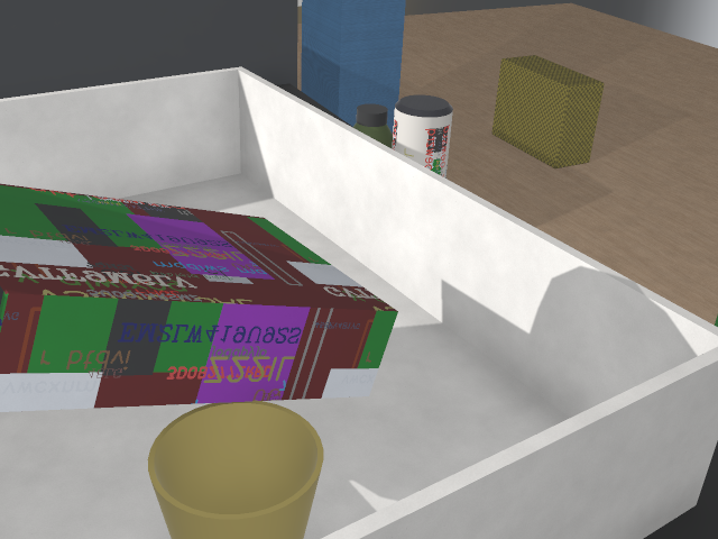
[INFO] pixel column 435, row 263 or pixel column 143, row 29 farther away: pixel column 143, row 29
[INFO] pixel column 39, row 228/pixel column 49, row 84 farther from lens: pixel column 49, row 84
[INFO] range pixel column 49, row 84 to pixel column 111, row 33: 10.4 centimeters
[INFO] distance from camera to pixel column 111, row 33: 108.2 centimeters
